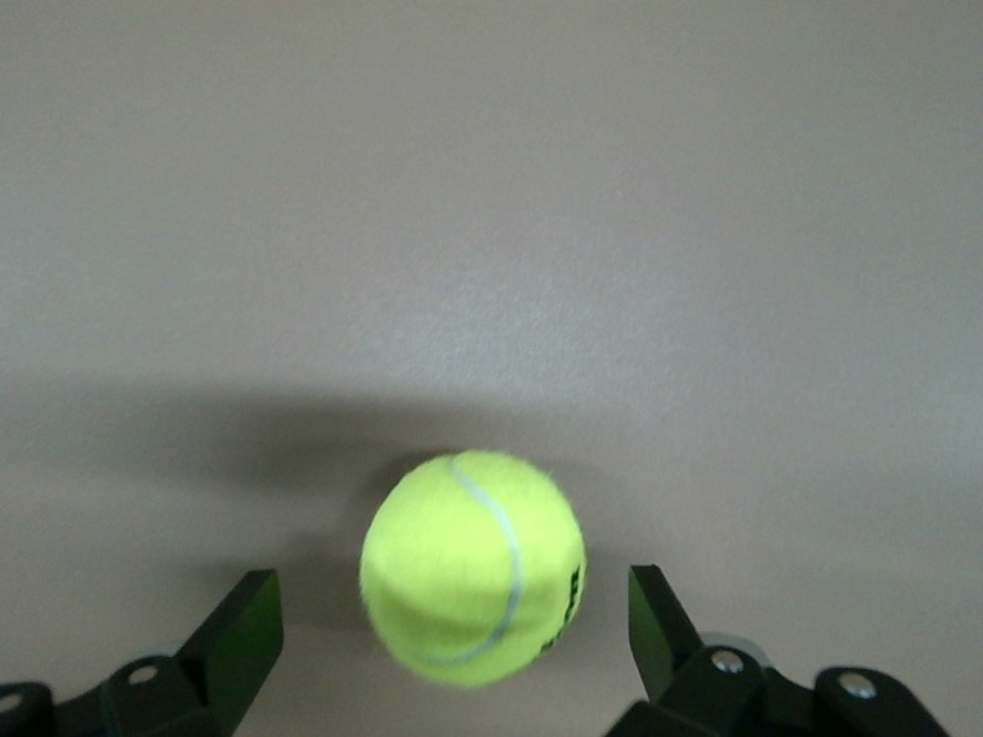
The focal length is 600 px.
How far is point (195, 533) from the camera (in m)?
0.203
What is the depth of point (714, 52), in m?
0.223
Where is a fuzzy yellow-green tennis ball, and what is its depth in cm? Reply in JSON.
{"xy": [472, 565], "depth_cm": 15.6}
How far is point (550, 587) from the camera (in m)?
0.160
